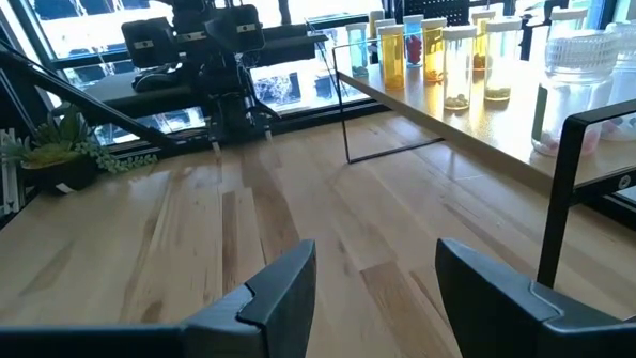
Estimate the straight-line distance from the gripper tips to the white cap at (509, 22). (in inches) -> Approximately 9.6 inches.
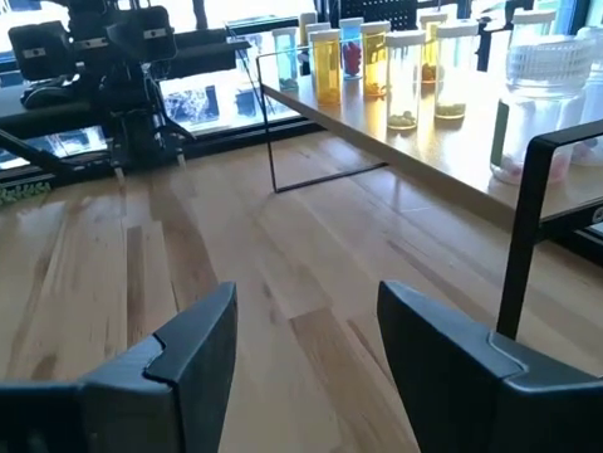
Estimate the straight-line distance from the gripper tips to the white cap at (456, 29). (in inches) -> Approximately 9.5 inches.
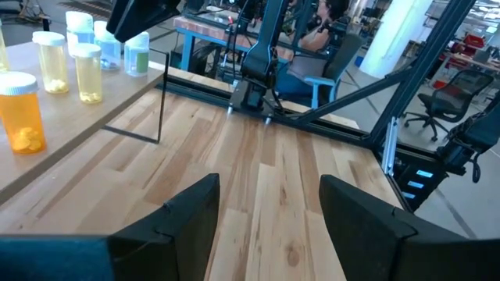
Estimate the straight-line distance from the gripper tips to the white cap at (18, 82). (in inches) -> Approximately 8.0 inches.
